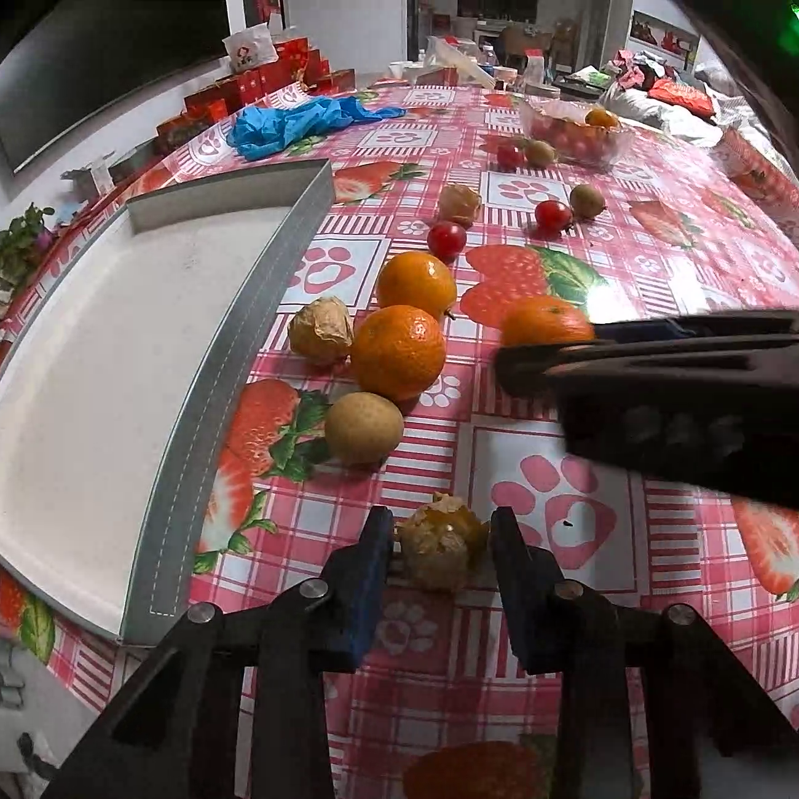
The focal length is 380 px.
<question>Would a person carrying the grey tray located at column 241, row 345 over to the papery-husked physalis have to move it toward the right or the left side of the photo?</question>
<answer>Right.</answer>
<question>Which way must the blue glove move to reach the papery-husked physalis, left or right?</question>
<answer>Right.</answer>
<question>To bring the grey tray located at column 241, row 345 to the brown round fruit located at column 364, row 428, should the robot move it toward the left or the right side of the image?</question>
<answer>Right.</answer>
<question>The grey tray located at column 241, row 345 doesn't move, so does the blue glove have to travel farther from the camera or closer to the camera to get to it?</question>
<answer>Closer.</answer>
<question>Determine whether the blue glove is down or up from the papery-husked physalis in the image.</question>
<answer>Up.</answer>
